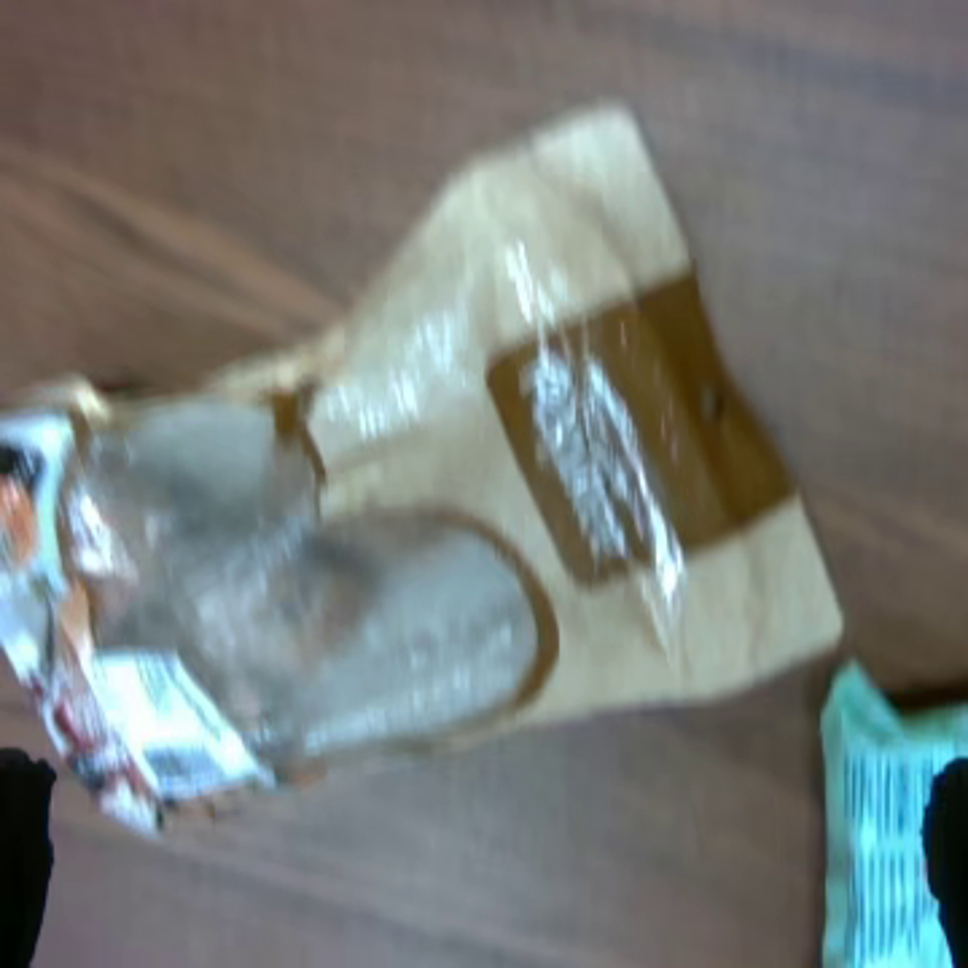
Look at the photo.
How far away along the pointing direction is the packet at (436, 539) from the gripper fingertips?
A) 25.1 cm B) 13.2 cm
B)
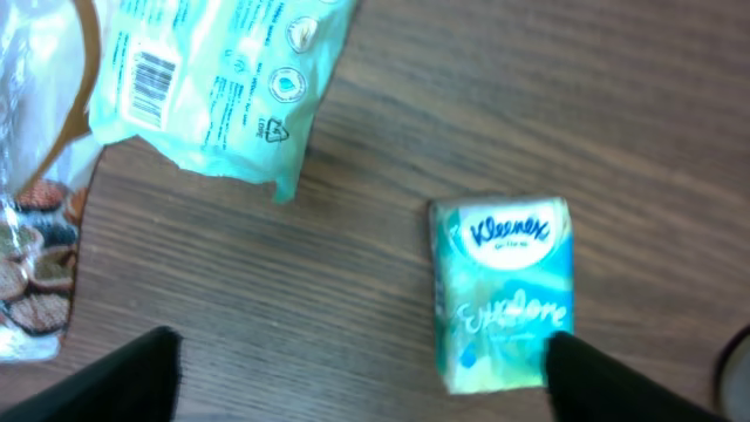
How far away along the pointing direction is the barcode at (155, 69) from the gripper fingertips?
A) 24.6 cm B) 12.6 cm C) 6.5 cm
C)
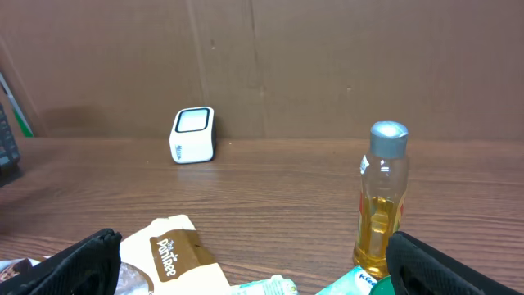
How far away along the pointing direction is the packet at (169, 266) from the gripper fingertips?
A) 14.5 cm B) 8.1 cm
A)
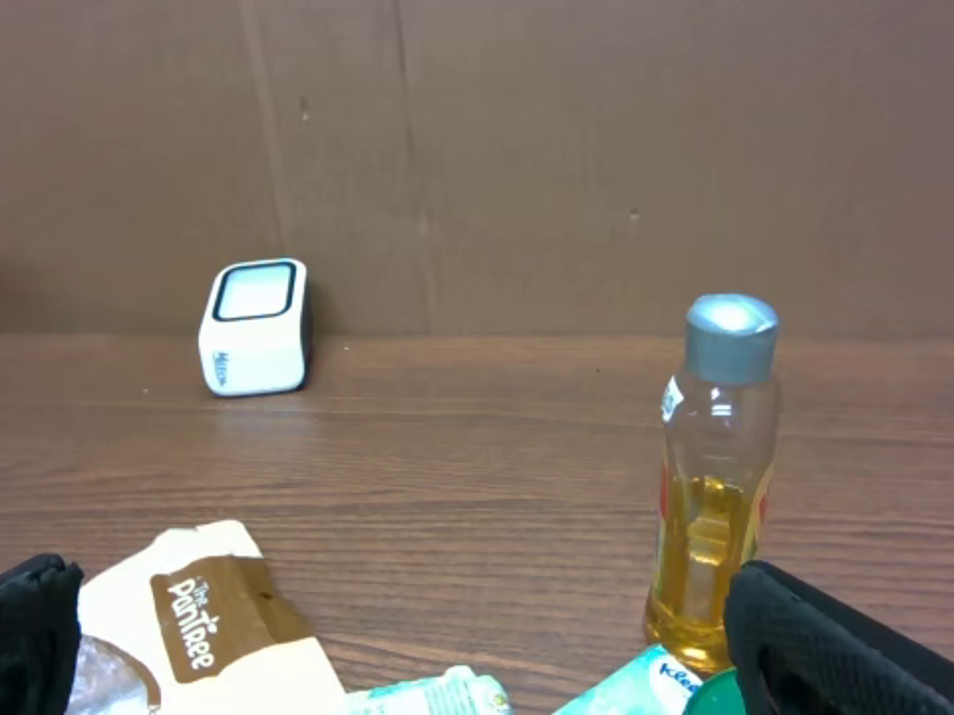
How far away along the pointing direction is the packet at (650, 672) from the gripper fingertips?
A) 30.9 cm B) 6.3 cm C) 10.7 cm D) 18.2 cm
C)
